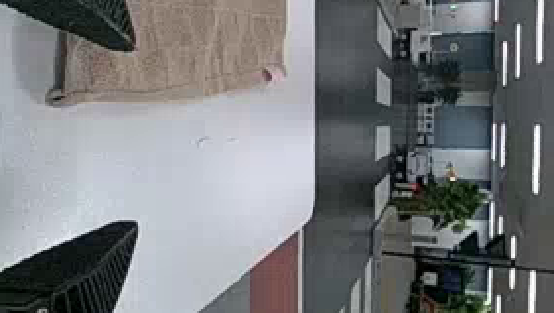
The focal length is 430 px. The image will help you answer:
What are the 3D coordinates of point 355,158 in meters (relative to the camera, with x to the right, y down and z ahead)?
(0.973, 0.019, 5.239)

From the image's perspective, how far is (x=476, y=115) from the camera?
970.5cm

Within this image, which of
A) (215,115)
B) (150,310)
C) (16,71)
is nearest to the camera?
(16,71)

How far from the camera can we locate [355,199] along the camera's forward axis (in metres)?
5.298

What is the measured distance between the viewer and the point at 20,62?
212 millimetres

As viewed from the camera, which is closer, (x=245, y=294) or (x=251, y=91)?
(x=251, y=91)

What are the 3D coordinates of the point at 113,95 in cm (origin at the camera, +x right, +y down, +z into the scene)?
(-9.3, -3.5, 24.6)

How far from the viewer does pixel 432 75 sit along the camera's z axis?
9875 mm

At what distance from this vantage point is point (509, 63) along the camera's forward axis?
9.050 m

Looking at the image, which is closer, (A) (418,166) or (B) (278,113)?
(B) (278,113)

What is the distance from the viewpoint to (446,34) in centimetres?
975.0

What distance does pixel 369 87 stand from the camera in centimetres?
602.8

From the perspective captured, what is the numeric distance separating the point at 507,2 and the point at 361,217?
20.967ft

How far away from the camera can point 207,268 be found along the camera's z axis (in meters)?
0.381

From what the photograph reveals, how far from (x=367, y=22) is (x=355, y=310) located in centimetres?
377.0

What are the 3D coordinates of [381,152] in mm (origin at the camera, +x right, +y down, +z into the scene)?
(1760, -72, 7135)

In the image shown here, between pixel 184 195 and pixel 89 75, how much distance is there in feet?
0.461

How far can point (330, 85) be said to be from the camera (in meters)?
4.002

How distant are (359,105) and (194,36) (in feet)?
16.982

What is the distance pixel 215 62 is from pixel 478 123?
10.504 m

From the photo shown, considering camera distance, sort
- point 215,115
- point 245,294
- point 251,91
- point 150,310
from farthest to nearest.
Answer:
point 245,294 > point 251,91 > point 215,115 > point 150,310

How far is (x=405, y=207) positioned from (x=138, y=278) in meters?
8.663

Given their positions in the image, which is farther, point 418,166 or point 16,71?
point 418,166
